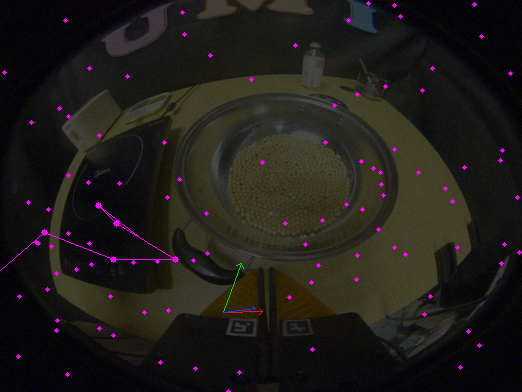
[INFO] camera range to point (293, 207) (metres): 0.22
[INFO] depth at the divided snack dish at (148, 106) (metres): 0.40
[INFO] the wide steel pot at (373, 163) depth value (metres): 0.20
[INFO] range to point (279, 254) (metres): 0.14
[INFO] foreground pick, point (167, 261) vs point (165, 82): point (167, 261)
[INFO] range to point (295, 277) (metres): 0.18
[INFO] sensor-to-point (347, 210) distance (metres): 0.21
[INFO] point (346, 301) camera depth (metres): 0.16
